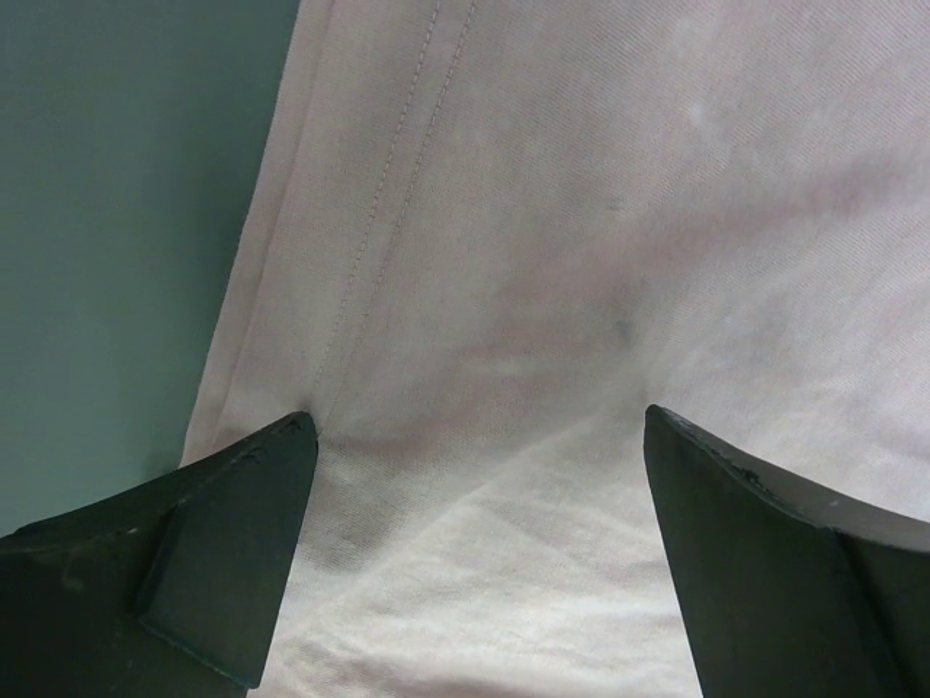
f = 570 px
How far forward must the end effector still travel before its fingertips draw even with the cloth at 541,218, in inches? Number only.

1.1

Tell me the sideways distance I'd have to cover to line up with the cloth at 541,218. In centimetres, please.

right 1.5

